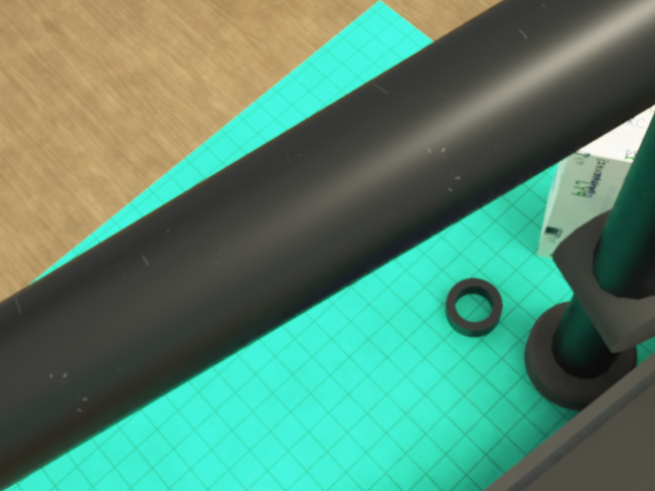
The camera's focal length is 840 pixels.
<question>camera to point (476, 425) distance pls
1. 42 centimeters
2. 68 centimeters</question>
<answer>2</answer>
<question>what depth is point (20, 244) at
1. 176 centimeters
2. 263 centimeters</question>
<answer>1</answer>
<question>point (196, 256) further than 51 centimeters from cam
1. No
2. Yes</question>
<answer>1</answer>
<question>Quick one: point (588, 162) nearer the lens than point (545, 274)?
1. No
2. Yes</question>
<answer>2</answer>
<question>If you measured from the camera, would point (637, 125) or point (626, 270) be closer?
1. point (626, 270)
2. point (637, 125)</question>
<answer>1</answer>
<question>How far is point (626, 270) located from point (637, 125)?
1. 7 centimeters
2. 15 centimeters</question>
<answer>2</answer>
